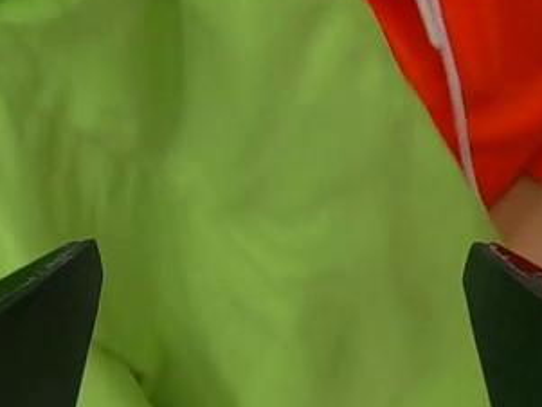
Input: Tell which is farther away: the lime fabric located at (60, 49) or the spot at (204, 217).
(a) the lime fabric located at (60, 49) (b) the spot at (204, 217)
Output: b
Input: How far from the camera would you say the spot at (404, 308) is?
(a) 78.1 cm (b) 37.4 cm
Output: b
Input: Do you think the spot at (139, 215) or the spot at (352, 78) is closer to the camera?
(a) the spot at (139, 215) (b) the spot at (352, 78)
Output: b
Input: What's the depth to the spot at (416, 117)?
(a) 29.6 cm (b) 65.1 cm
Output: a
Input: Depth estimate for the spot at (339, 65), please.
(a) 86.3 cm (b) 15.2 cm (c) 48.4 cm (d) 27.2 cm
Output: d
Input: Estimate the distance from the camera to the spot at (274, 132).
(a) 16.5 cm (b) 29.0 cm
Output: b
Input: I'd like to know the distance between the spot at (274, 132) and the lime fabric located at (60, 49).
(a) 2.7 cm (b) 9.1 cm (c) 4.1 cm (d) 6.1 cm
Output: b
